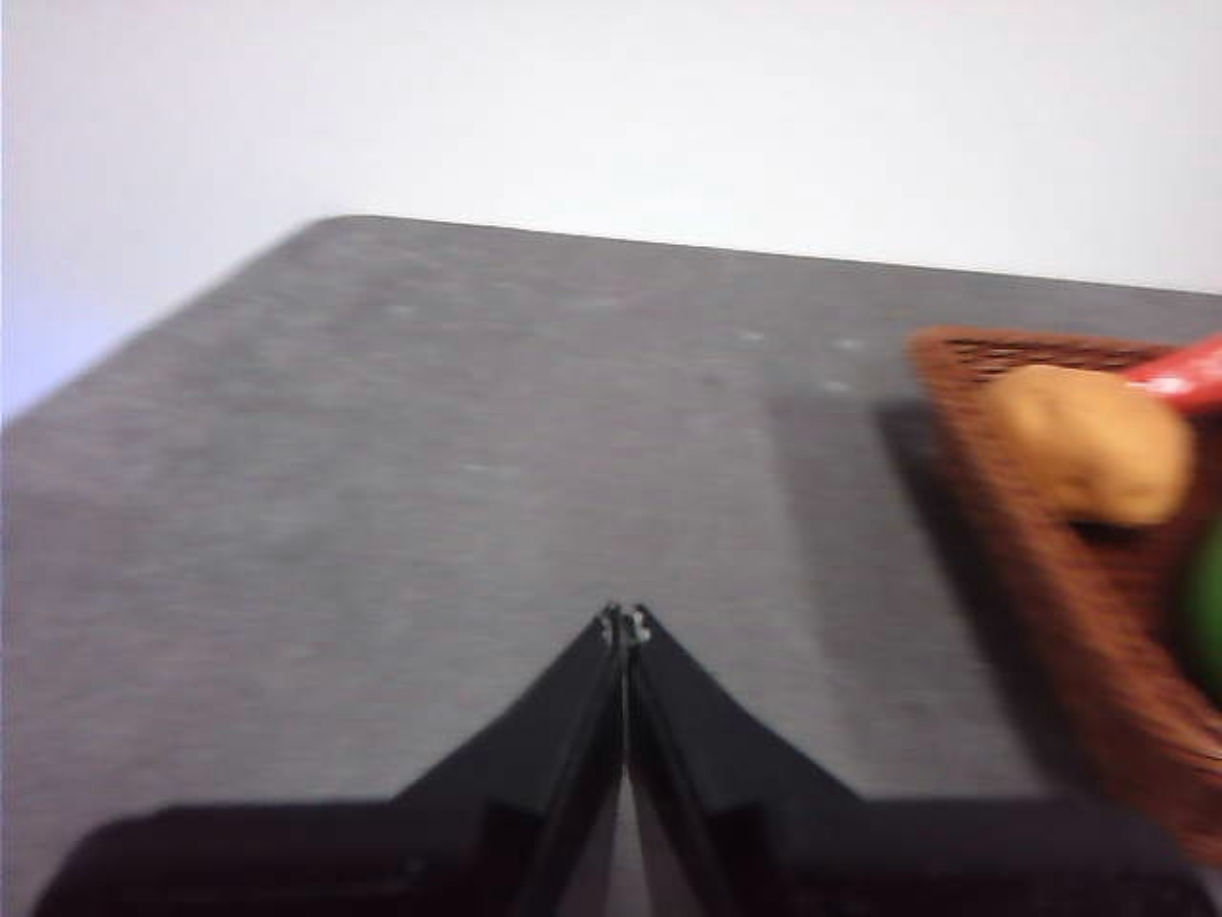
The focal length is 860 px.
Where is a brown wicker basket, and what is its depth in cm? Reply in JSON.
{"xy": [1096, 591], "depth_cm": 26.3}
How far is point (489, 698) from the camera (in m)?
0.290
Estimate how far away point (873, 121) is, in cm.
69.8
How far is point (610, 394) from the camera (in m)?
0.494
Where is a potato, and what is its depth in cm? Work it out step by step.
Pixel: (1104, 449)
Endpoints: (1076, 518), (1094, 372)
Size in pixels = sqrt((1094 - 1076)^2 + (518 - 372)^2) = 147 px
Physical size ≈ 6.3 cm
Depth = focal length * physical size / size in pixels = 860 * 6.3 / 147 = 36.9 cm
